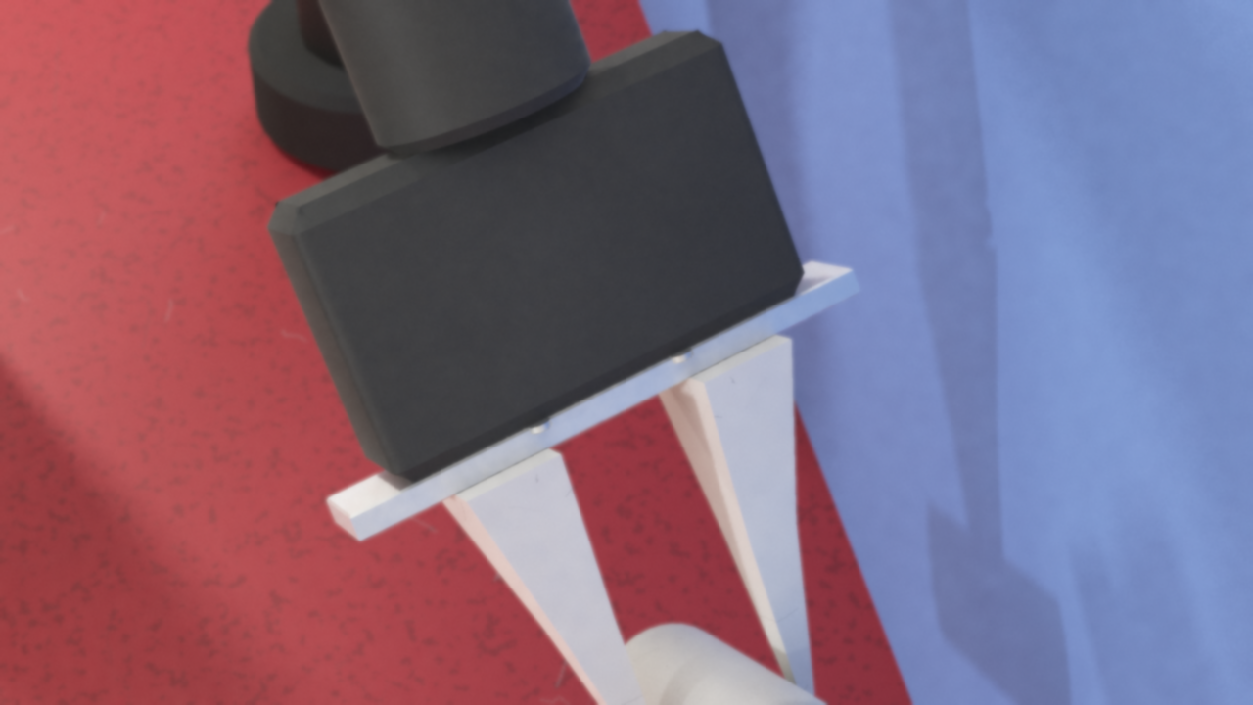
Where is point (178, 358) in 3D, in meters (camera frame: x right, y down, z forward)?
(-0.147, 0.002, 0.712)

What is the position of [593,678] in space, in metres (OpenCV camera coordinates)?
(-0.007, 0.069, 0.459)

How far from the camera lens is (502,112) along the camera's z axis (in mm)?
418

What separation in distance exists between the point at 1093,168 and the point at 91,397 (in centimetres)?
38.3

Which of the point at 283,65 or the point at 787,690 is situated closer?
the point at 787,690

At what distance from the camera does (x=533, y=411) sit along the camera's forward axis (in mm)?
440

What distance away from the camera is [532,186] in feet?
1.420

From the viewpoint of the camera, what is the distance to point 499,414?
0.436 m

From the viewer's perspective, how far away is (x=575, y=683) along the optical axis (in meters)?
0.616

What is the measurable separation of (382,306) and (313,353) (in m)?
0.295

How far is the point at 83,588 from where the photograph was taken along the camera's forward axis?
640 millimetres

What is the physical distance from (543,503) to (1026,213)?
0.399ft

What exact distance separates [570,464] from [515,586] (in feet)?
0.725

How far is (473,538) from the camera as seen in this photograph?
0.461 meters

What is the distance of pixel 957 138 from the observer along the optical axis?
503 millimetres

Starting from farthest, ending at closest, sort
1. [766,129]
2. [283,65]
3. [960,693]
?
[283,65], [766,129], [960,693]

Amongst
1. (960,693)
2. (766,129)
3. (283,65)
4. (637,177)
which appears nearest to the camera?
(637,177)

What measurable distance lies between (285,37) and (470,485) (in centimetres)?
38.3

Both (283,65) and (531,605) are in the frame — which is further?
(283,65)

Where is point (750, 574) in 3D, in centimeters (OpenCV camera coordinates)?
(2.7, 4.9, 47.6)

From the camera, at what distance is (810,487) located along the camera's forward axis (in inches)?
26.45

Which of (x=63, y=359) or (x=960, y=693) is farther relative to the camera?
(x=63, y=359)
